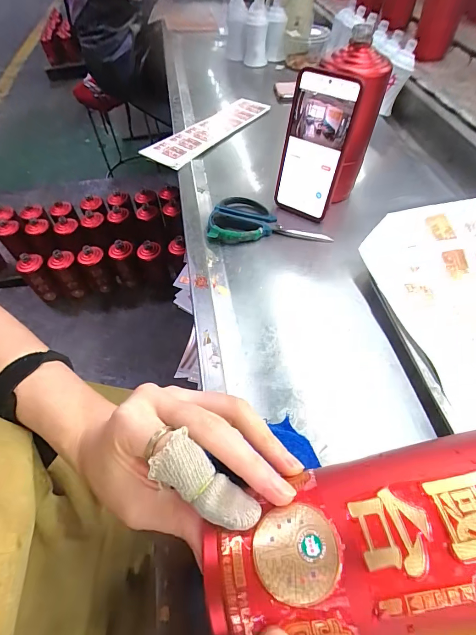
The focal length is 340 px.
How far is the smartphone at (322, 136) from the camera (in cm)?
44.8
